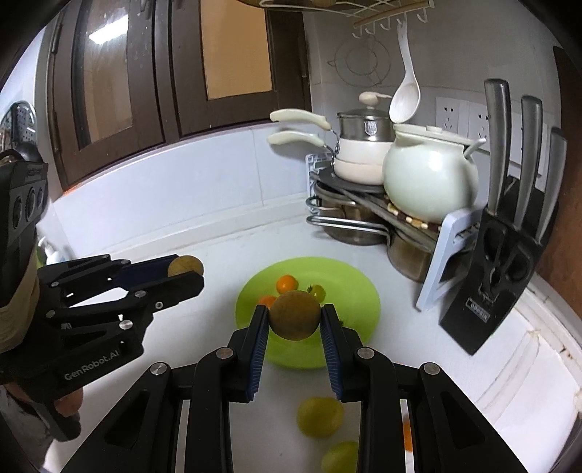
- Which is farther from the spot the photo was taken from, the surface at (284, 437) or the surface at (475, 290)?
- the surface at (475, 290)
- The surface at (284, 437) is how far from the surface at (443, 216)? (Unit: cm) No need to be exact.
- 34 cm
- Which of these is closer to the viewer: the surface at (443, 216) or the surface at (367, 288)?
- the surface at (443, 216)
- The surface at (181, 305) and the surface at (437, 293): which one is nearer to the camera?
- the surface at (437, 293)
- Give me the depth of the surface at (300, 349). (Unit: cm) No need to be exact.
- 27 cm
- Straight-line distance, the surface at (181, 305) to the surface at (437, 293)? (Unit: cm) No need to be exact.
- 44 cm
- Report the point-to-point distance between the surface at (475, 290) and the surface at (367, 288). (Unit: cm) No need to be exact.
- 17 cm
